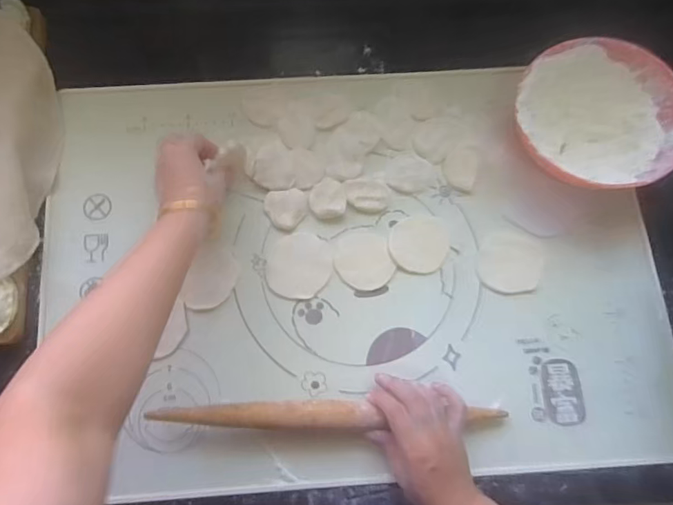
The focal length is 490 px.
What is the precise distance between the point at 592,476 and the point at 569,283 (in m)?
0.188

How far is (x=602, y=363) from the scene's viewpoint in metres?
0.523

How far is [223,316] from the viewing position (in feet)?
1.632

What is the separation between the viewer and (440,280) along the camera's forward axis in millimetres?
530

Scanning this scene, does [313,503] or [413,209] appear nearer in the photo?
[313,503]

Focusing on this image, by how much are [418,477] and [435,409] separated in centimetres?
5.9

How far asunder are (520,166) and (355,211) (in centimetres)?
18.9

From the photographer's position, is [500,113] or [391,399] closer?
[391,399]

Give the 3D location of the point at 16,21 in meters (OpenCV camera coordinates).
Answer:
(-0.356, -0.257, 0.517)

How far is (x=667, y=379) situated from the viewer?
1.725ft

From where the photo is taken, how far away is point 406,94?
58.8cm

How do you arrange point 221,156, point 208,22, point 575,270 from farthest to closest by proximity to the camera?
point 208,22 → point 575,270 → point 221,156

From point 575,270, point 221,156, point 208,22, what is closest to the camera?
point 221,156

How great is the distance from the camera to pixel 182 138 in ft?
1.511

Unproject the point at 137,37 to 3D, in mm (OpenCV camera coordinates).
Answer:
(-320, -343, 761)

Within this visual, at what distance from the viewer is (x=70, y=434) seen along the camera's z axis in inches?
10.60

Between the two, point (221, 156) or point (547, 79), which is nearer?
point (221, 156)

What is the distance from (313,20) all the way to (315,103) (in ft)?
1.212

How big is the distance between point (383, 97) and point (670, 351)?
40.3cm

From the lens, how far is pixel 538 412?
1.653 ft

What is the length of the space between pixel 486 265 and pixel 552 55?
0.231 m

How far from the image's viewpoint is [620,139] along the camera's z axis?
57.4 centimetres

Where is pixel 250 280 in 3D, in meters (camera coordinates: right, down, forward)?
(-0.091, 0.030, 0.508)
